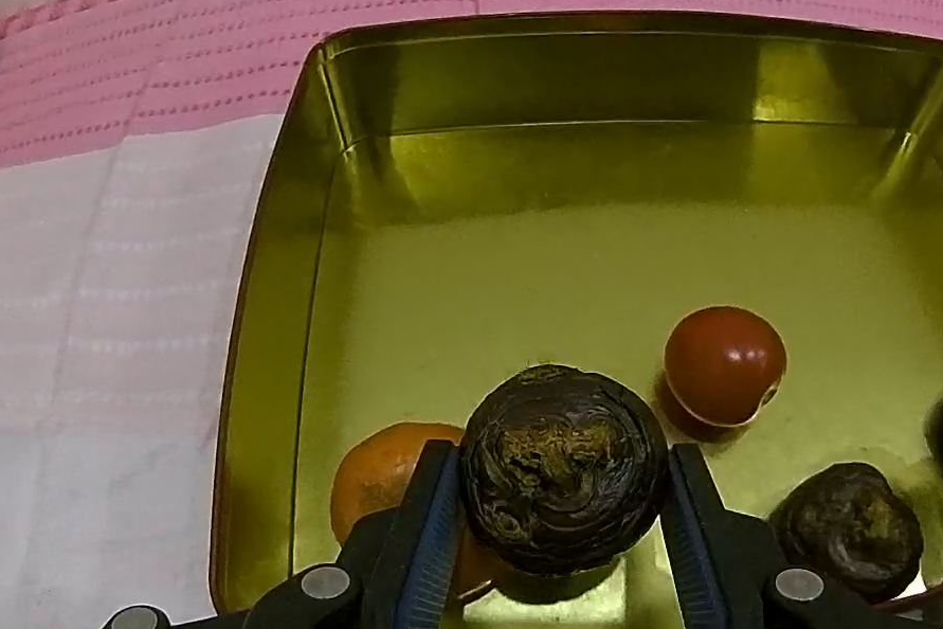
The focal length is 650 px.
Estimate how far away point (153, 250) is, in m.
0.197
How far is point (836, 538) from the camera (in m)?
0.127
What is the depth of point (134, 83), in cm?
24.8
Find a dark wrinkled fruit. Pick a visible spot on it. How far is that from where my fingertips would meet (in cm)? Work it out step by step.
Where the fingertips would meet: pixel (554, 456), depth: about 13.1 cm
Dark wrinkled fruit: pixel (562, 484), depth: about 10.2 cm
Forward = object depth - fingertip depth = 10.2 - 13.1 = -2.9 cm
Right of the fingertips: about 0.1 cm
Down from the fingertips: about -0.3 cm
Distance = sqrt(forward^2 + right^2 + down^2) = sqrt((-2.9)^2 + 0.1^2 + (-0.3)^2) = 2.9 cm
